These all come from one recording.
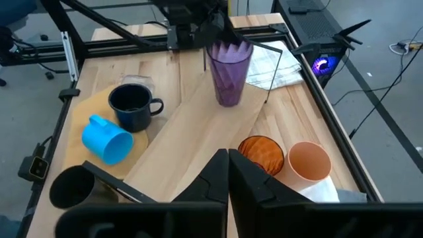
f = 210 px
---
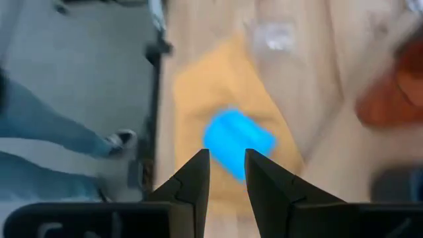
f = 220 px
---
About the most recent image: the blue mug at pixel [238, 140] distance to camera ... 11.5 inches
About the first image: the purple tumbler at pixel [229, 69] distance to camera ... 16.0 inches
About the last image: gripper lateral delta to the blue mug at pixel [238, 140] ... 1.2 inches right
